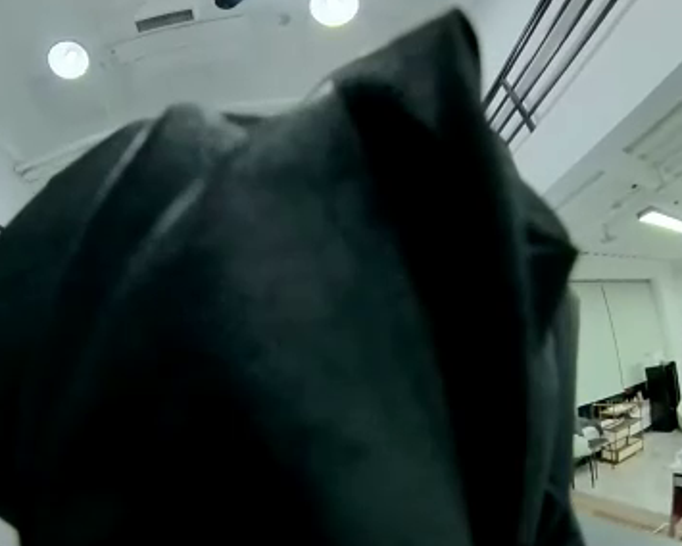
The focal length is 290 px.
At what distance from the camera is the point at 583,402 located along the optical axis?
3.051m

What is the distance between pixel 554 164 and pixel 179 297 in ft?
8.166

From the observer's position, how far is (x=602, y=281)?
3.837 m

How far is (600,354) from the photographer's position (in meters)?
3.350

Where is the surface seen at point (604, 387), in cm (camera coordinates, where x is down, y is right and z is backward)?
(144.5, 389.7, -316.4)

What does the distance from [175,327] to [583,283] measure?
5271mm

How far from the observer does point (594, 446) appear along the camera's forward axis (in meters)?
2.278

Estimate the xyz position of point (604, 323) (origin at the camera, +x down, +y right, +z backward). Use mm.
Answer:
(561, 4061, -3552)

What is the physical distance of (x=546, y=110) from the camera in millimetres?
2016

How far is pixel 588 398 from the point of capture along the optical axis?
3.080 m

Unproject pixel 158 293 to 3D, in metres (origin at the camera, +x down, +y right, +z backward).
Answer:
(0.004, -0.054, -0.079)

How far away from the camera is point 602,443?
233.8 cm

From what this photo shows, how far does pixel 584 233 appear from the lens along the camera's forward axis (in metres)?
3.084

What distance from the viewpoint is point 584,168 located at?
1.703 meters
